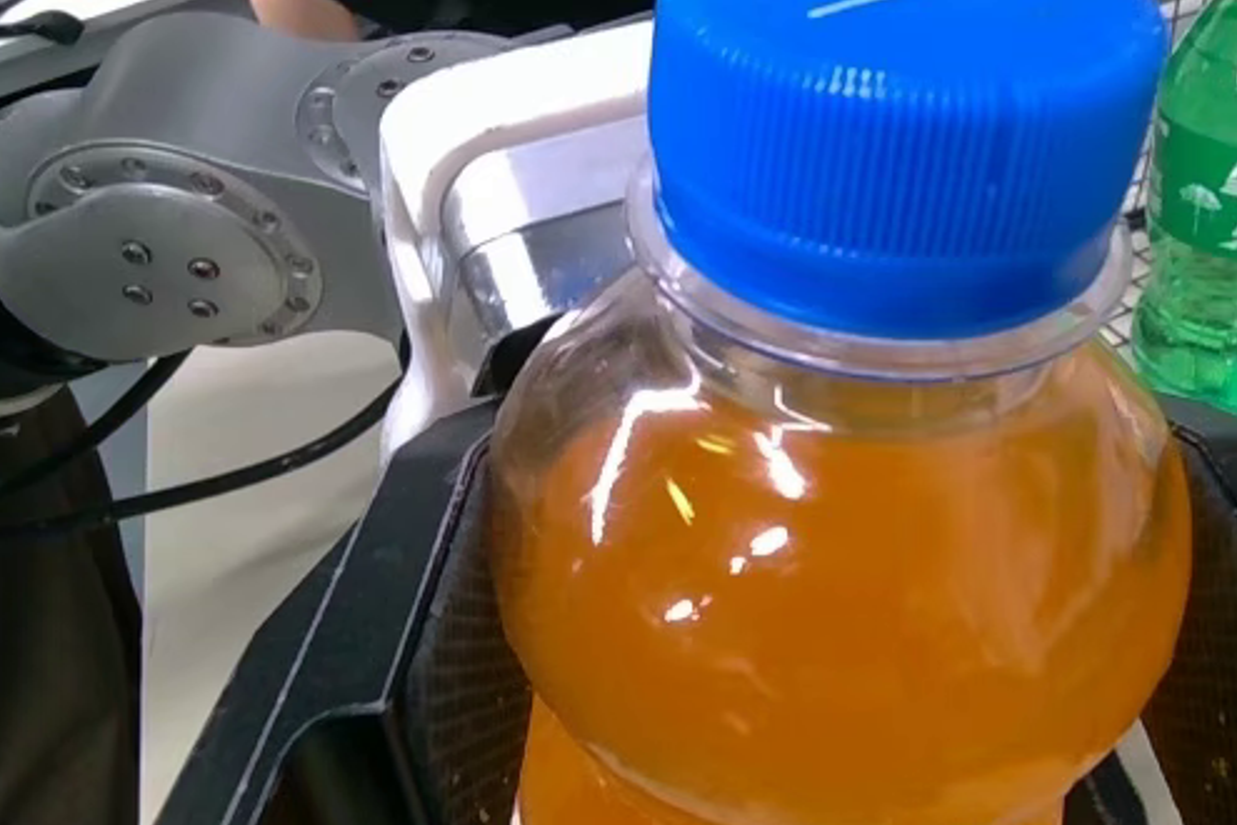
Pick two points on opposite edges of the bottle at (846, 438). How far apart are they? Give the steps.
Real size ≈ 5.2 cm
Opposite edges: (496, 438), (1168, 438)
Size in pixels = 1168 − 496 = 672 px
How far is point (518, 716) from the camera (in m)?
0.08
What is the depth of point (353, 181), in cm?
18.6
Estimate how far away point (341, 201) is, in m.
0.19
